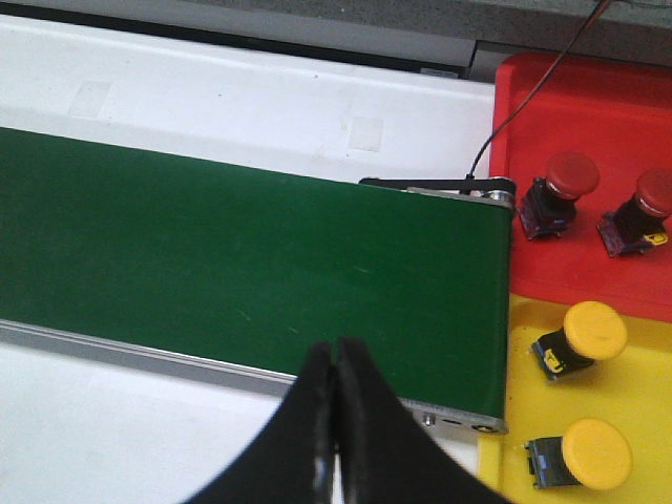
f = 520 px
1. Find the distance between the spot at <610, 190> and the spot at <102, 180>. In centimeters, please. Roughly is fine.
Just about 42 cm.
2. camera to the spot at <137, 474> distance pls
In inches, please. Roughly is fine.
It's roughly 14 in from the lens.
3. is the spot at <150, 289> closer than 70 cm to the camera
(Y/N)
Y
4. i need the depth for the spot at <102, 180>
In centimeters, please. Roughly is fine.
Its depth is about 39 cm.
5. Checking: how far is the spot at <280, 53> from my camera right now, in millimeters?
Roughly 554 mm.
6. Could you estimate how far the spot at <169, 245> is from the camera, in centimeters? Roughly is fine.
It's about 36 cm away.
